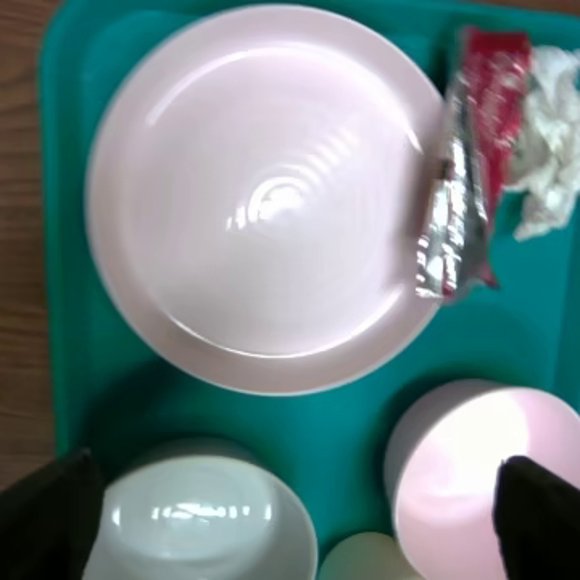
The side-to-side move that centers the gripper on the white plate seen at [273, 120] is 1.4 centimeters left.
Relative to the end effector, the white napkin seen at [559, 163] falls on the right.
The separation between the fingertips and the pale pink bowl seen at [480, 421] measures 25.2 centimeters.
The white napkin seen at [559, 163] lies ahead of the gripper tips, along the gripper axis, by 20.8 centimeters.
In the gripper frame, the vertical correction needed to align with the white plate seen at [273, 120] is 3.5 centimeters up.
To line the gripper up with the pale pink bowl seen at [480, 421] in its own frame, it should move 11.0 centimeters right and 13.8 centimeters down.
